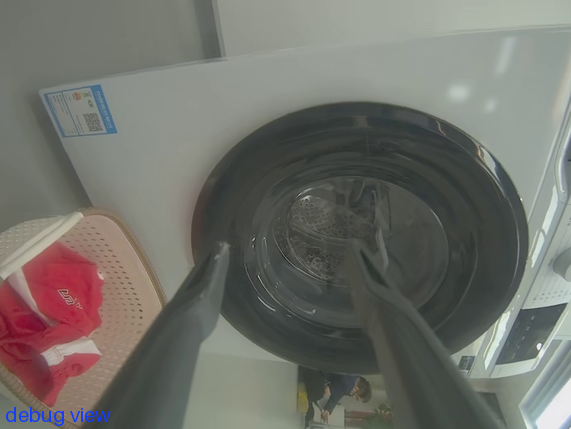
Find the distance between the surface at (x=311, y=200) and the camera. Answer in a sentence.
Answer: The distance from the camera to the surface at (x=311, y=200) is 480mm.
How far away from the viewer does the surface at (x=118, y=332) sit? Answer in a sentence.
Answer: Measured from the camera, the surface at (x=118, y=332) is 522mm away.
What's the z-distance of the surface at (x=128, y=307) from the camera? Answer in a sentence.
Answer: In camera coordinates, the surface at (x=128, y=307) has a depth of 532mm.
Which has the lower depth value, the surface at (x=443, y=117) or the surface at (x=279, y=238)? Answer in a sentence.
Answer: Comparing the surface at (x=443, y=117) and the surface at (x=279, y=238), the smaller distance from the camera belongs to the surface at (x=443, y=117).
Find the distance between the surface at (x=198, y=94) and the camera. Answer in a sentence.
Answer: The range from the camera to the surface at (x=198, y=94) is 391mm.
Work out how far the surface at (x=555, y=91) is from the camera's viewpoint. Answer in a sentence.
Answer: The surface at (x=555, y=91) is at a depth of 316mm.
